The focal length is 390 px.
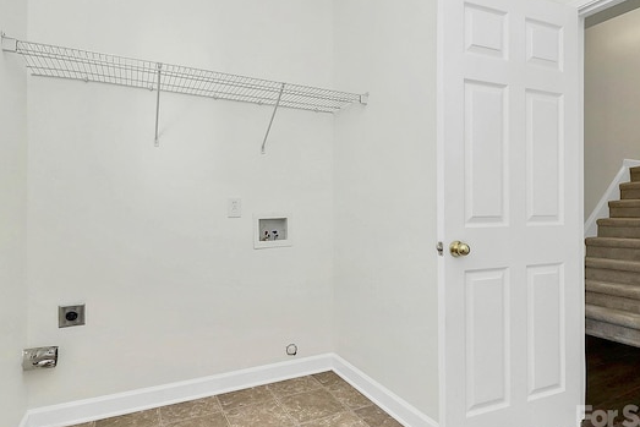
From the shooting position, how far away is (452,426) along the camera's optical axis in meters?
1.54

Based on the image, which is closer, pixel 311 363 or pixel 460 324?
pixel 460 324

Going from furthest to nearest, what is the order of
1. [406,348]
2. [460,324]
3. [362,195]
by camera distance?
[362,195], [406,348], [460,324]

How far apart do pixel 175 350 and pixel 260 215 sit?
0.91 metres

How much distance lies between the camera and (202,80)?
217 cm

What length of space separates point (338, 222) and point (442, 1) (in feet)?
4.72

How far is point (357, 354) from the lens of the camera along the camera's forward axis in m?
2.38

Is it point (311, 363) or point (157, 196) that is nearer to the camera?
point (157, 196)

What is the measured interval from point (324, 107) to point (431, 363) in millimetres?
1676

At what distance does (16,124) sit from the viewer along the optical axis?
1.69 metres

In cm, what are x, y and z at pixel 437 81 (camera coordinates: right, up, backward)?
(47, 52, -155)

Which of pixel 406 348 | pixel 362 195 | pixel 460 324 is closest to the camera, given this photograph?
pixel 460 324

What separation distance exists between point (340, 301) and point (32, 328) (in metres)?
1.70

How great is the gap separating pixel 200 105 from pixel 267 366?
5.35ft

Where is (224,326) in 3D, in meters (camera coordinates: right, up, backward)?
(-0.57, -0.67, -2.29)

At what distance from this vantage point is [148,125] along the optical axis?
2.09 m

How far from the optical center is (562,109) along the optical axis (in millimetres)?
1794

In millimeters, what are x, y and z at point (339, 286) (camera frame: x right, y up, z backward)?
(128, -492, -2591)

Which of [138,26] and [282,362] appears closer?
[138,26]

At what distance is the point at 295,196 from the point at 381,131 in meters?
0.70

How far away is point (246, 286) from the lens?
2.36m

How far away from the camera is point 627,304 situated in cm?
315

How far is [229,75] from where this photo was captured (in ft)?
6.82
